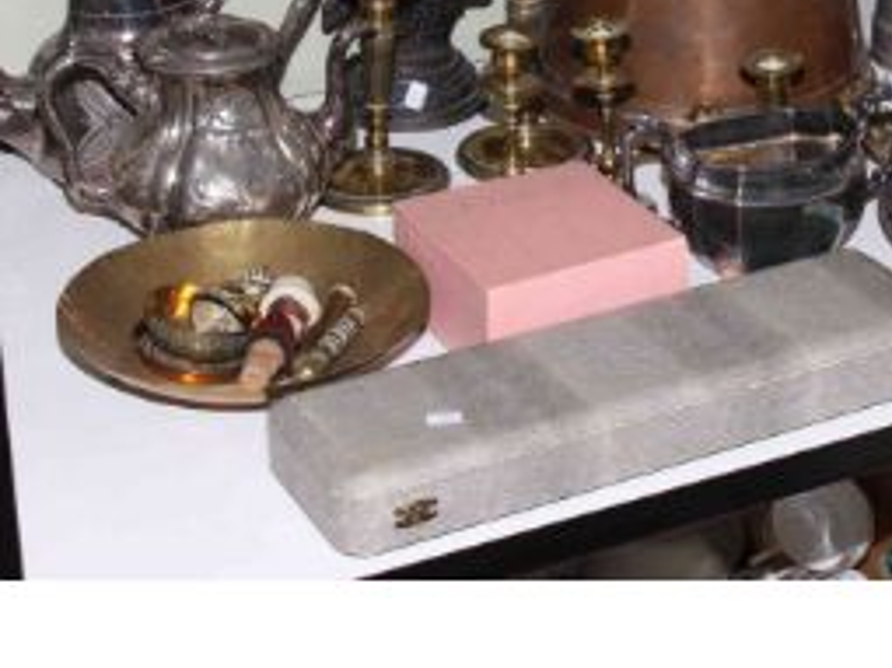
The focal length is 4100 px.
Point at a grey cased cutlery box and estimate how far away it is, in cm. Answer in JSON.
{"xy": [603, 400], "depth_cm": 242.6}
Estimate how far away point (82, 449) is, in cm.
244.9
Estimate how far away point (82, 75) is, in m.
2.705
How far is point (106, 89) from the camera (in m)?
2.723
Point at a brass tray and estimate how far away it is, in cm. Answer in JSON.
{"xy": [218, 260], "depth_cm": 259.9}
